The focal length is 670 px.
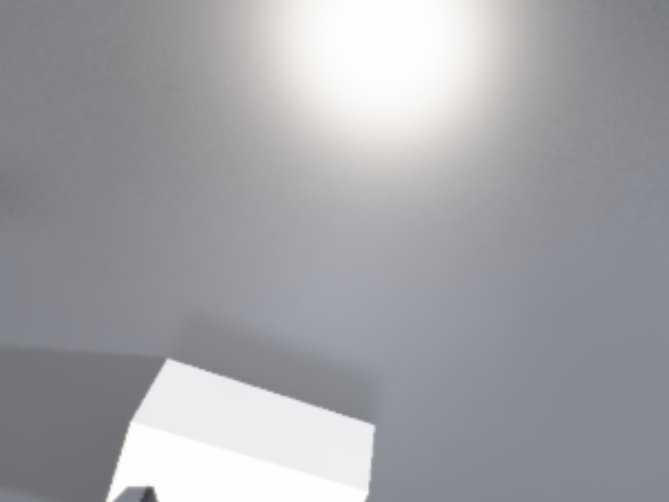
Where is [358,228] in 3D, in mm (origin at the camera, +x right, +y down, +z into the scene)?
(7, -5, 175)

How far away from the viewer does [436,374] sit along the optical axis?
0.632 ft

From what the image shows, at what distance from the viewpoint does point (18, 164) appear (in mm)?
179

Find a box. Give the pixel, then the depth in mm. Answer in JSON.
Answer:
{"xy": [246, 483], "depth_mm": 179}

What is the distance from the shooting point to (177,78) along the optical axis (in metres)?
0.17

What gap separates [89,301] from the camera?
0.19 metres

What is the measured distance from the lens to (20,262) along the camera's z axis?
191 millimetres

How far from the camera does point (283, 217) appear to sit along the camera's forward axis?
0.580 feet

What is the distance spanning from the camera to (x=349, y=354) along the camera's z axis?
19.3cm

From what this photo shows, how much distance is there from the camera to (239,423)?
0.608ft
